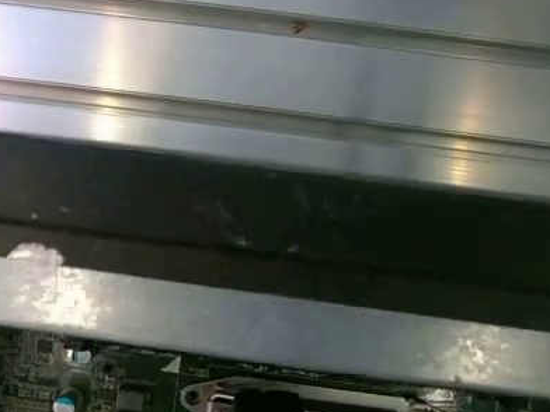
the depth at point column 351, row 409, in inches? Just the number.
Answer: 8.0
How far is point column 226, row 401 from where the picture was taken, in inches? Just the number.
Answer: 7.8
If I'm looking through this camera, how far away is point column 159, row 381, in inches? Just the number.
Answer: 7.9
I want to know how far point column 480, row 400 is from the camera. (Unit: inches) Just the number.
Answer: 8.2
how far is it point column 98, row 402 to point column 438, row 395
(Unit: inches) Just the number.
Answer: 4.9
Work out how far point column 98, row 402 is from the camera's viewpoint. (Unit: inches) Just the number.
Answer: 7.9
